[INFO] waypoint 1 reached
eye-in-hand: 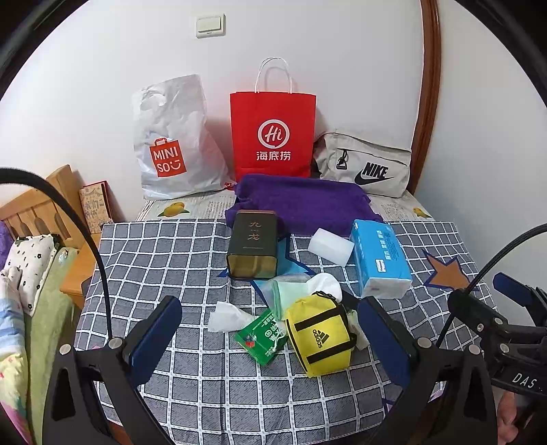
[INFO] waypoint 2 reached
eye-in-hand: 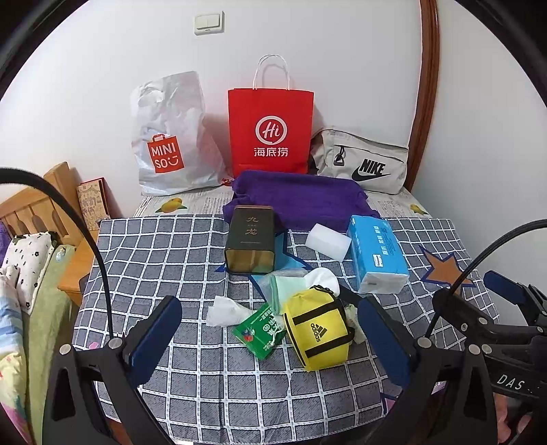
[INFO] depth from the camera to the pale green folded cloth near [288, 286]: 12.3 inches
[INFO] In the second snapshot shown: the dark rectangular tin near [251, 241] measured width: 3.1 inches
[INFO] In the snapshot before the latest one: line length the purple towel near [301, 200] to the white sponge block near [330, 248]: 8.2 inches
